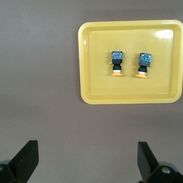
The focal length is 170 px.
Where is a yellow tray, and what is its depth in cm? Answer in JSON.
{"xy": [86, 65], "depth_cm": 56.7}
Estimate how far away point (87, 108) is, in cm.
59.9
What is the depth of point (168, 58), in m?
0.561
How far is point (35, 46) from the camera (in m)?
0.568
